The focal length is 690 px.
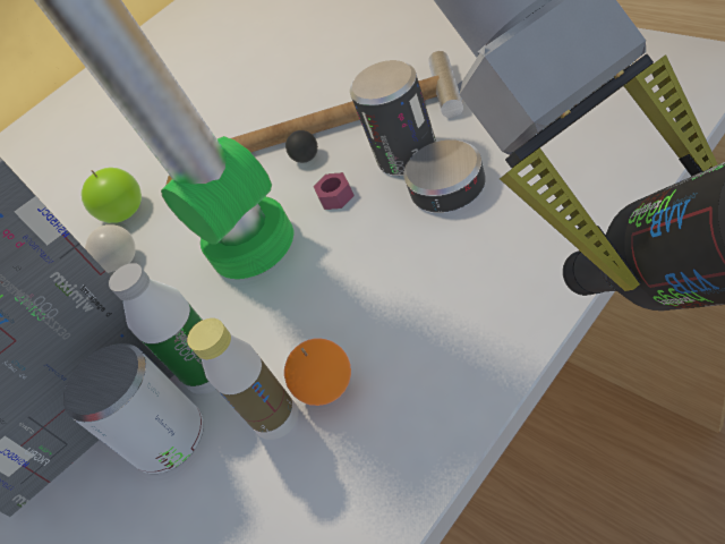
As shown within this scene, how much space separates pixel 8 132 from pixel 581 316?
98.7 centimetres

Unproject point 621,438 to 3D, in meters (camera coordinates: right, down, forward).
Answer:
(0.557, 0.357, 1.464)

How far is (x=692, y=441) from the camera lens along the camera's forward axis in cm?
141.1

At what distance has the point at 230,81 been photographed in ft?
3.451

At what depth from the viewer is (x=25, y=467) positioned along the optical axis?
0.646 m

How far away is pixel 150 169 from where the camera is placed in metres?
0.964

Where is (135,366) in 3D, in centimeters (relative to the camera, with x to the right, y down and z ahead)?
(-18.6, 7.8, 57.9)

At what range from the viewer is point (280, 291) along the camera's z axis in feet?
2.423

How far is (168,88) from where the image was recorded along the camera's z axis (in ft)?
2.100

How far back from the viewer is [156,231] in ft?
2.855

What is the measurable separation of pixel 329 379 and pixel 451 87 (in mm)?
417

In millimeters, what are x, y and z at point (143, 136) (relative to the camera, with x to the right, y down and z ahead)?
(-205, -127, 660)

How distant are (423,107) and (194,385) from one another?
14.74 inches

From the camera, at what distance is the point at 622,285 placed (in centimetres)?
32.8

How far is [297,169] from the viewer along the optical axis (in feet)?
2.835

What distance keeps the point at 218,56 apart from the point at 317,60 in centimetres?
19.5

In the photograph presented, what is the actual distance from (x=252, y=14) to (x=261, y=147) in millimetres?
386
